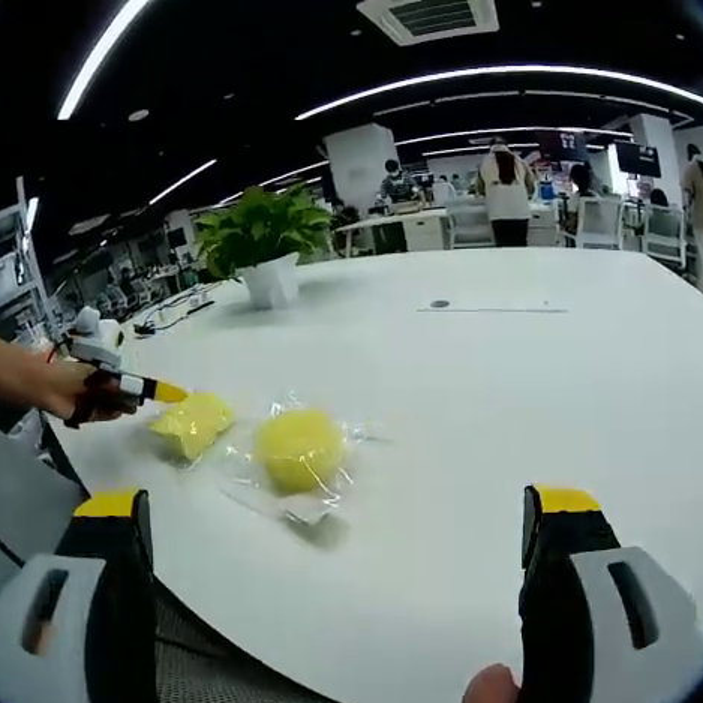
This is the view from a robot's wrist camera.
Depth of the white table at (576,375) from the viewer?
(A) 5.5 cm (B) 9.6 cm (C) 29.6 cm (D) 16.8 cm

(C) 29.6 cm

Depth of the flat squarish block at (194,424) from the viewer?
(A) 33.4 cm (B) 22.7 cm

(A) 33.4 cm

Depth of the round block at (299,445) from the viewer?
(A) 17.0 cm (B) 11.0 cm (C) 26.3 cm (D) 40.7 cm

(C) 26.3 cm

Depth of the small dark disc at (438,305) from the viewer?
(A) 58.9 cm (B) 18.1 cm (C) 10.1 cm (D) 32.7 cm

(A) 58.9 cm

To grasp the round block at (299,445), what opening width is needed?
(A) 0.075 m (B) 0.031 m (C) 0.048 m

(A) 0.075 m

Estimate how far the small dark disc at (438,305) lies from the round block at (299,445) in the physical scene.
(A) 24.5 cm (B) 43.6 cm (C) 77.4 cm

(B) 43.6 cm

